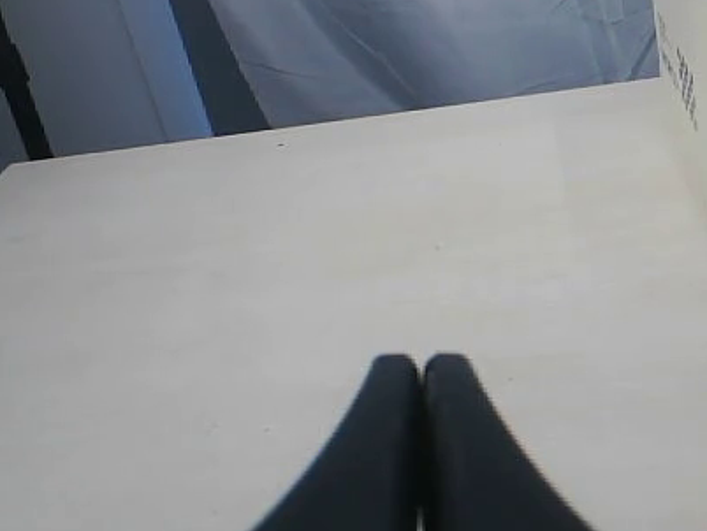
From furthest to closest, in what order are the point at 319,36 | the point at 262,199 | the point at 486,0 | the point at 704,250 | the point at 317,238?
the point at 319,36, the point at 486,0, the point at 262,199, the point at 317,238, the point at 704,250

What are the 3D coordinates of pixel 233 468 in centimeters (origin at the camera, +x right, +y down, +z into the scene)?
(-5.3, 9.0, 40.3)

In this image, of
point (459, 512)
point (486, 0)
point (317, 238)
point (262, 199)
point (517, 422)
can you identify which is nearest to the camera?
point (459, 512)

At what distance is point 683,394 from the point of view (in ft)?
1.237

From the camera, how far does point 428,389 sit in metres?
0.105

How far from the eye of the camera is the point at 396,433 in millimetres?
94

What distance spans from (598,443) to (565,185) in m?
0.223

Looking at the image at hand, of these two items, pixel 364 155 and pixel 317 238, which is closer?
pixel 317 238

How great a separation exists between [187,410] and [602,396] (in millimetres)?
200

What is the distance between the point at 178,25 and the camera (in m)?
1.082

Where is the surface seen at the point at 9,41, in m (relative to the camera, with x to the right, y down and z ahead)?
(-0.322, -0.212, 0.829)

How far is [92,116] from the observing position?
1162 millimetres

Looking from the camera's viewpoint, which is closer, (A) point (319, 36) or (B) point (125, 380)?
(B) point (125, 380)

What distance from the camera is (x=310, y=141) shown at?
687 mm

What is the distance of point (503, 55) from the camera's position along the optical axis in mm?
845

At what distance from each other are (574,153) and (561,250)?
0.120 meters

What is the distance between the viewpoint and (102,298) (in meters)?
0.551

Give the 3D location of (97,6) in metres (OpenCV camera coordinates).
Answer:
(-0.318, -0.324, 1.085)

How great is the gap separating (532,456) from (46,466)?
0.745 ft

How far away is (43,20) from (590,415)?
936 mm

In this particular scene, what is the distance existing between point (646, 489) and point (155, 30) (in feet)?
3.029

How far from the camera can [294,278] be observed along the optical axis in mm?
522
